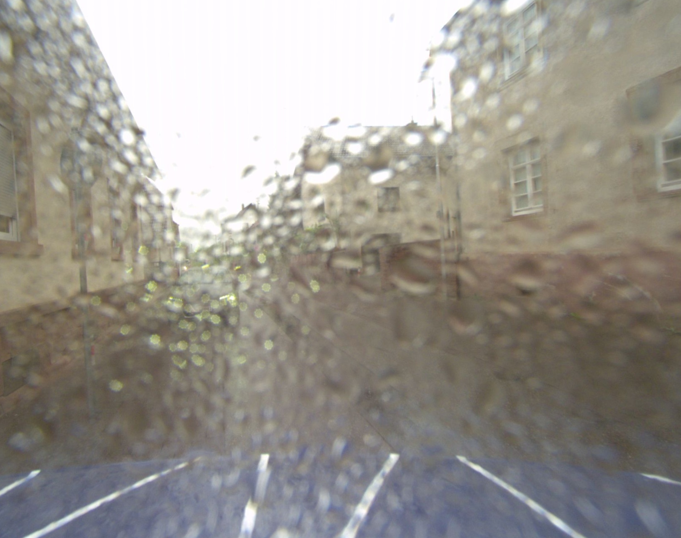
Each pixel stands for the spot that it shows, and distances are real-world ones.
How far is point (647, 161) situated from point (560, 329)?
2980 mm

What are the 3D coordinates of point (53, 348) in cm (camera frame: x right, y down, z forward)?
(-434, 120, 505)

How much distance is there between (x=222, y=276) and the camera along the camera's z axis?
10566mm

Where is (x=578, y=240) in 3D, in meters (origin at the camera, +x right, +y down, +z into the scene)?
(4.05, -0.51, 7.76)

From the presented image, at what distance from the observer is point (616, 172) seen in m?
7.04

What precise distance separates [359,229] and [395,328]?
13.3 m

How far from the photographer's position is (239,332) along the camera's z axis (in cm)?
874

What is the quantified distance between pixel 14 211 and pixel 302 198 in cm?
2432

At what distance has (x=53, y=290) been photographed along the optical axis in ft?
17.0

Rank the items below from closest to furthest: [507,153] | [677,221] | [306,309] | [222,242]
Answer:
[677,221] < [507,153] < [306,309] < [222,242]

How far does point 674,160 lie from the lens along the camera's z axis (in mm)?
6862

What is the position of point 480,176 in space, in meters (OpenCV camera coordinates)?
(3.21, -2.26, 10.12)

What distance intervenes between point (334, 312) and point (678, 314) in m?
6.80

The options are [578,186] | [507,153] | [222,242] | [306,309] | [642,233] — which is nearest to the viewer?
[642,233]

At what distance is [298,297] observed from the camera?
15.2m

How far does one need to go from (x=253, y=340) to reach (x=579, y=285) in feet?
19.8

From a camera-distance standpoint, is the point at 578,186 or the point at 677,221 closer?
the point at 677,221

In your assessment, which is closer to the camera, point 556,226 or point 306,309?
point 556,226

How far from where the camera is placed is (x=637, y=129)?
669 cm

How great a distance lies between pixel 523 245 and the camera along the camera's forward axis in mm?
8983

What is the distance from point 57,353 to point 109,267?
3.59m

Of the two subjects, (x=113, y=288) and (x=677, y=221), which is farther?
(x=113, y=288)

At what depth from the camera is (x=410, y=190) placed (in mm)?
22407
